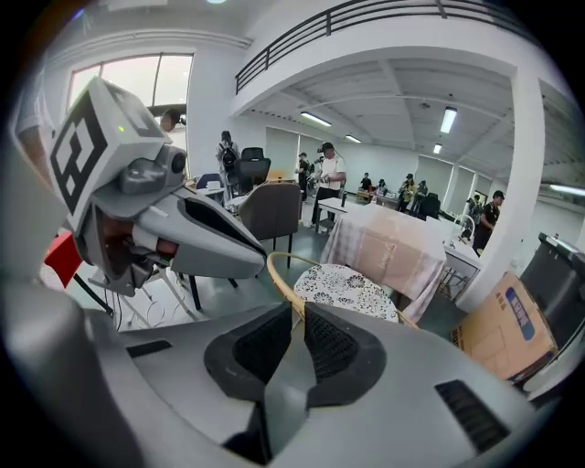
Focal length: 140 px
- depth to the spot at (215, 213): 129 mm
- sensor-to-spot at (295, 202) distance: 884 mm
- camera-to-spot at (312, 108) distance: 2690 mm
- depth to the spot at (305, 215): 2902 mm
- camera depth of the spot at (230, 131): 3056 mm
